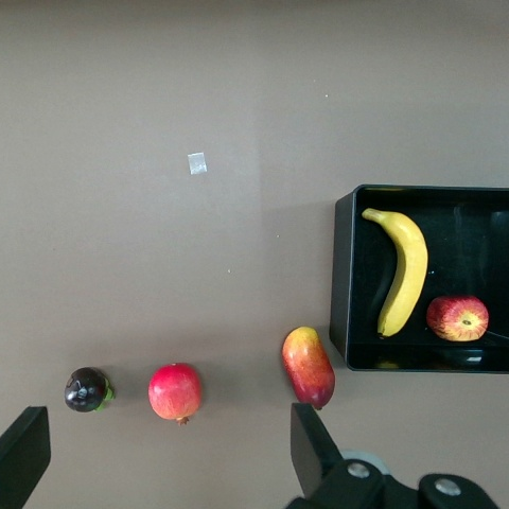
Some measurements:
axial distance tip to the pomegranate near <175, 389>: 39.3 centimetres.
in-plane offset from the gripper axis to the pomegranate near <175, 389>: Left by 2.2 centimetres, then down by 15.4 centimetres.
